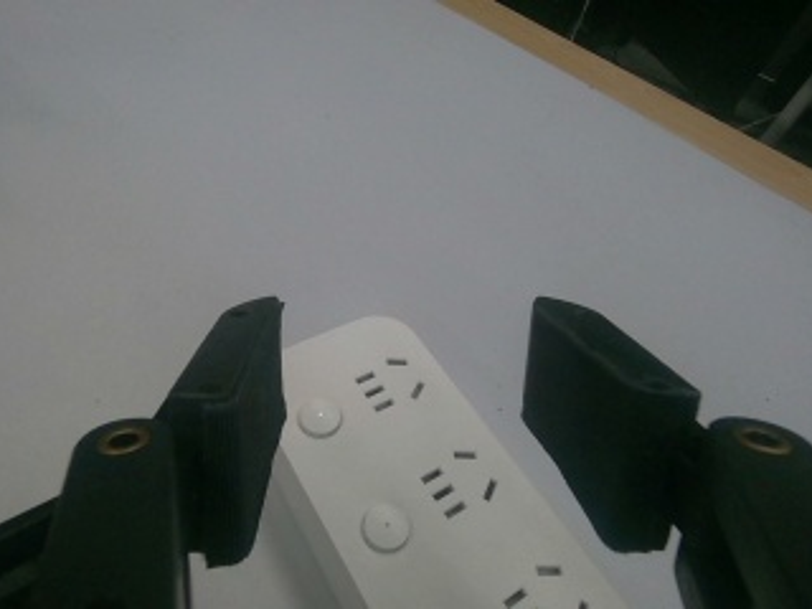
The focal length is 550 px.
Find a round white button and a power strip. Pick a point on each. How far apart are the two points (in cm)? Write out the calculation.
Round white button: pixel (384, 526), depth: about 16.7 cm
Power strip: pixel (432, 529), depth: about 16.9 cm
Difference in the image plane: about 1.5 cm
Depth difference = 16.9 - 16.7 = 0.2 cm
Straight-line distance = sqrt(difference in the image plane^2 + depth difference^2) = sqrt(1.5^2 + 0.2^2) = 1.5 cm
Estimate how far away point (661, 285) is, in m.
0.298
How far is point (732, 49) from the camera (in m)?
1.408
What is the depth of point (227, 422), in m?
0.069
